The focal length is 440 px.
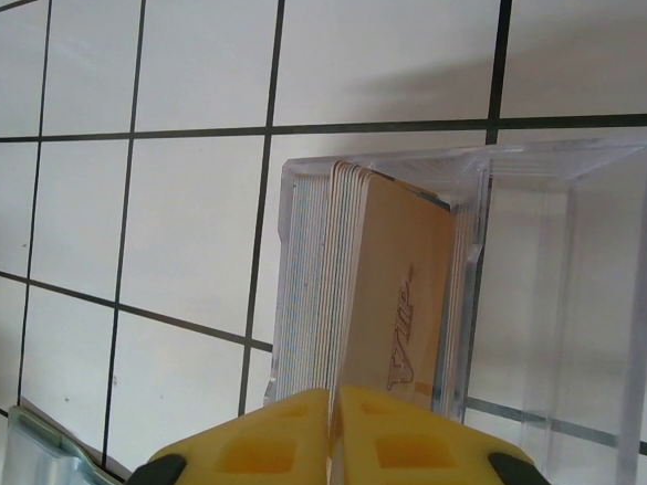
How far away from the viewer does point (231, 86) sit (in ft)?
0.709

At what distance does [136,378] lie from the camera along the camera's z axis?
245 millimetres

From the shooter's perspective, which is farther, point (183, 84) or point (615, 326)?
point (183, 84)

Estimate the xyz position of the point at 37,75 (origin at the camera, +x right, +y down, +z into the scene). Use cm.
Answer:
(-20.1, -11.7, 30.6)

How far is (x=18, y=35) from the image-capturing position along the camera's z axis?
320mm

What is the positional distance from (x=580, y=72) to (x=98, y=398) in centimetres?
29.2

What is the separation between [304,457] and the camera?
6.3 cm

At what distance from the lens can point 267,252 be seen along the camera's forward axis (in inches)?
7.98

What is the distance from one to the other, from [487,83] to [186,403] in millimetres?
204

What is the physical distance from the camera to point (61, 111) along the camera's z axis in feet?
0.952

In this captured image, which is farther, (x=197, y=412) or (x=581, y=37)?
(x=197, y=412)

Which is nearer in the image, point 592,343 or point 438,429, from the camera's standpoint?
point 438,429

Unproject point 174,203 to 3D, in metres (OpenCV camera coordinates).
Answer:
(-0.080, -0.021, 0.234)

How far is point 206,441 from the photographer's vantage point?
6.8 centimetres

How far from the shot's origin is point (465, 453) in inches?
2.50

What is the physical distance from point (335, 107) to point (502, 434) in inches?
5.60

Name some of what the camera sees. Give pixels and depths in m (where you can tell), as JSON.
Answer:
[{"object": "credit cards", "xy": [398, 277]}, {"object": "tiled counter", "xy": [194, 67], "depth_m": 0.229}, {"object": "clear box", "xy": [575, 310]}]

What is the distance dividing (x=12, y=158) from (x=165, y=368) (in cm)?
21.1
